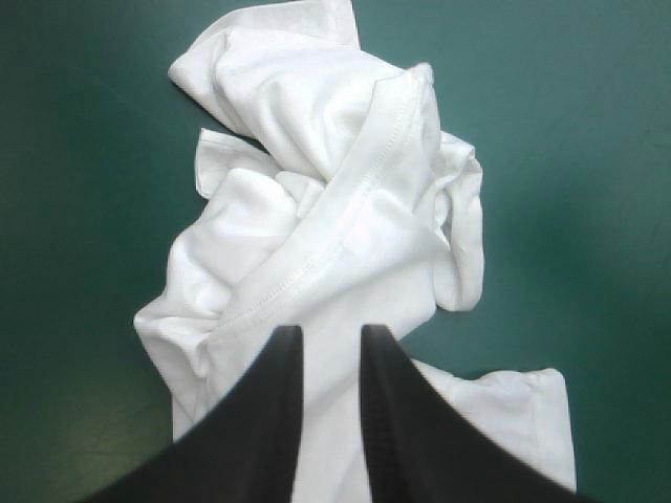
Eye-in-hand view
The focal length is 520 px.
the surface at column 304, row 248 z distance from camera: 0.261 m
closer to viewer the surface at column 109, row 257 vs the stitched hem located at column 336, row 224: the stitched hem located at column 336, row 224
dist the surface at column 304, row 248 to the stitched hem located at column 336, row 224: 0.021 m
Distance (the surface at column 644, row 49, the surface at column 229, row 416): 0.381 m
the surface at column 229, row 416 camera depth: 0.079 m
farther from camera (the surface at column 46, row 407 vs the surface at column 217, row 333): the surface at column 46, row 407
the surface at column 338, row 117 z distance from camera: 0.294 m
